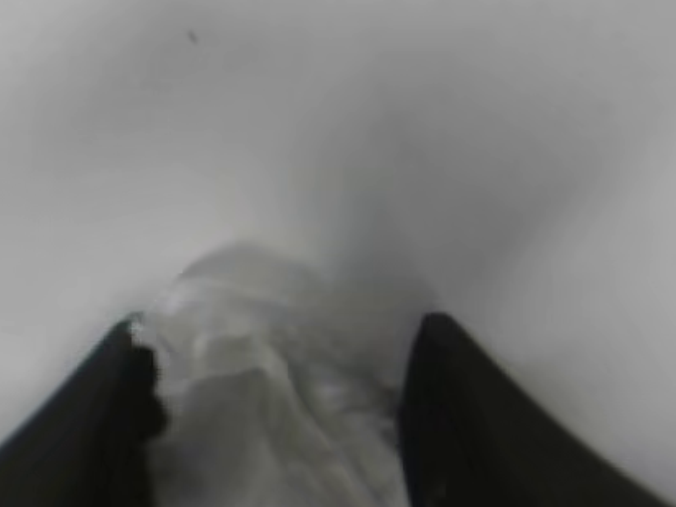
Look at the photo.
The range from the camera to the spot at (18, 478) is 7.9 cm.
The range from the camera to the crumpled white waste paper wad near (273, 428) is 11.8 cm.
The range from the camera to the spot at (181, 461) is 10.4 cm.
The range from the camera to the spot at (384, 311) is 11.5 cm.
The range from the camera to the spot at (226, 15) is 10.2 cm.
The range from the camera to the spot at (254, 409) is 11.7 cm.
